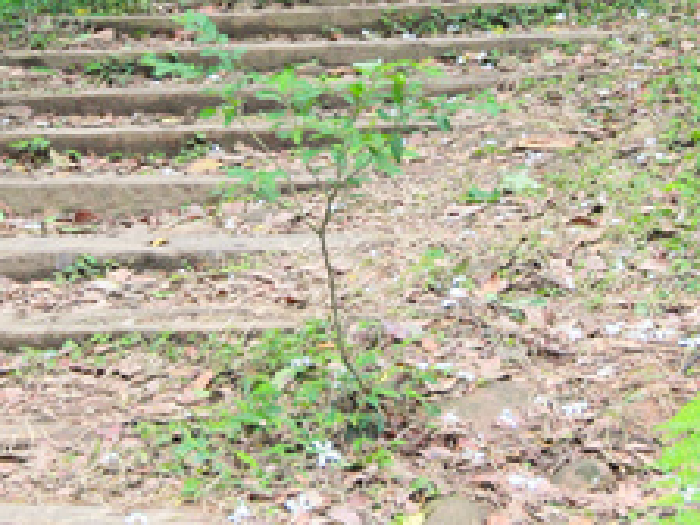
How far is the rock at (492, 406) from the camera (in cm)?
331.8
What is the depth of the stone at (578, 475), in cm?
306.2
